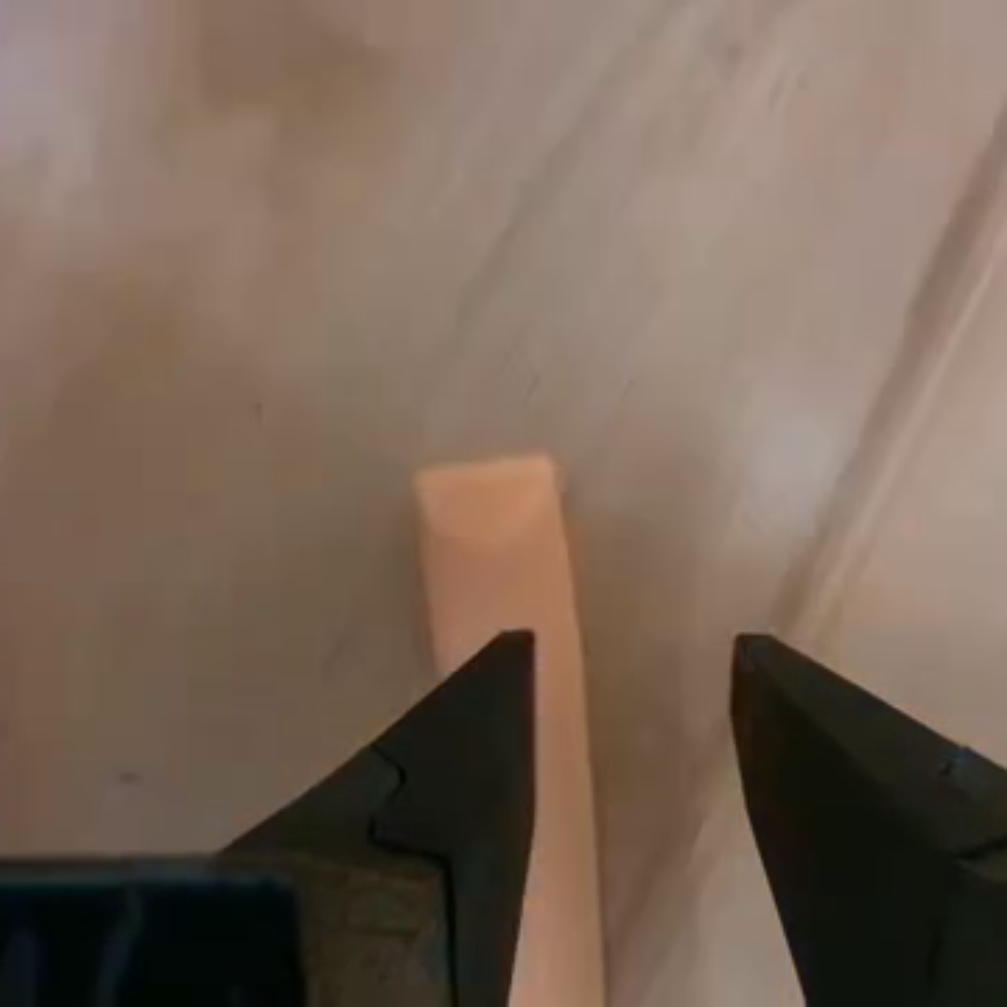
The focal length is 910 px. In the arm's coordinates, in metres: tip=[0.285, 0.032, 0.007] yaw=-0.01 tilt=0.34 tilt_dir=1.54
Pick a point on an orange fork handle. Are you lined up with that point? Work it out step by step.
Orange fork handle: at (488, 524)
Where the gripper would land: (624, 646)
Gap right in the image ≈ -0.019 m
Gap up in the image ≈ 0.017 m
Image right, in the arm's axes = (cos(yaw), sin(yaw)) = (cos(-0.01), sin(-0.01)) = (1.000, -0.010)
Image up, in the arm's axes = (-sin(yaw), cos(yaw)) = (0.010, 1.000)
Move = gap right · image right + gap up · image up = -0.019 · (1.000, -0.010) + 0.017 · (0.010, 1.000) = (-0.019, 0.017) m
Target = tip + move = (0.285, 0.032) + (-0.019, 0.017) = (0.266, 0.049) m
Length of the move = √((-0.019)² + 0.017²) = 0.025 m
Lined up (within 0.02 m)? 0.025 ≥ 0.02, so no
